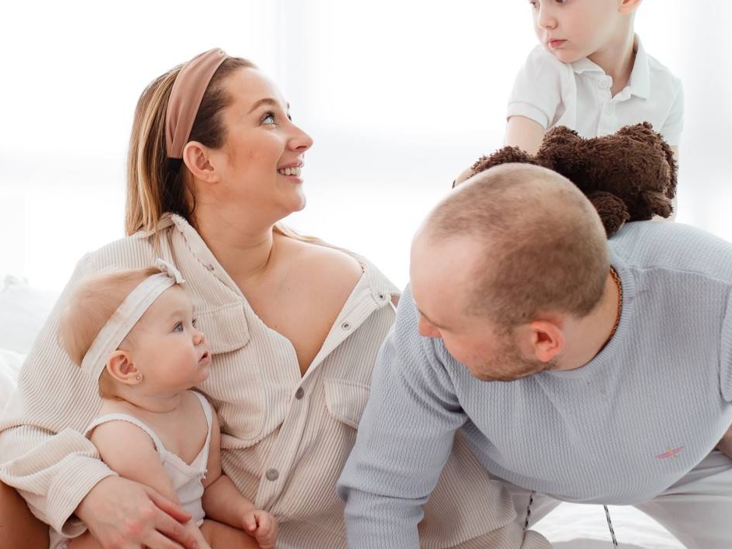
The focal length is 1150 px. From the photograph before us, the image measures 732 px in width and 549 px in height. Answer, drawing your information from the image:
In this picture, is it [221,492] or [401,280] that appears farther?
[401,280]

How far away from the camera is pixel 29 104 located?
10.3 ft

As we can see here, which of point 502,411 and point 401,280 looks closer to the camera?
point 502,411

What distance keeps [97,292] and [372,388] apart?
1.23ft

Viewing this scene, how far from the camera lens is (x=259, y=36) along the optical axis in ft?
10.1

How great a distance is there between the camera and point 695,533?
1636 millimetres

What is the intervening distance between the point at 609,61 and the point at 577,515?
78cm

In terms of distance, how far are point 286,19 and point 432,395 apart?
187 cm

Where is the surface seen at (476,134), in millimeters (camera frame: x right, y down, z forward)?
(283, -360, 2960)

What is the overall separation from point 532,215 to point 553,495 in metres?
0.50

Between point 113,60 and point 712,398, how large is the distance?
2.17 meters

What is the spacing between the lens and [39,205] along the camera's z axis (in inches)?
124

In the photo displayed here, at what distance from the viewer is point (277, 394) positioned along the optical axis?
1.55m

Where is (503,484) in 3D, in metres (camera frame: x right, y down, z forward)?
(0.19, 0.29, 1.59)

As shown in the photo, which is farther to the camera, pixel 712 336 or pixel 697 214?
pixel 697 214

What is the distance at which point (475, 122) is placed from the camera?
2957 mm

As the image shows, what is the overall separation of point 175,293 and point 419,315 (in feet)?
1.11

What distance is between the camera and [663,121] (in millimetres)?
2077

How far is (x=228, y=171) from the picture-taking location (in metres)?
1.61

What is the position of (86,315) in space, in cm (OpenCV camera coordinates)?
(-36, 5, 148)

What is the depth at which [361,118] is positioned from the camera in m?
3.04

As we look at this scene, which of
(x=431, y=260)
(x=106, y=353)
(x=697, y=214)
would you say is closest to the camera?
(x=431, y=260)

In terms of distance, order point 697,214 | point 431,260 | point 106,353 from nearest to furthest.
point 431,260
point 106,353
point 697,214
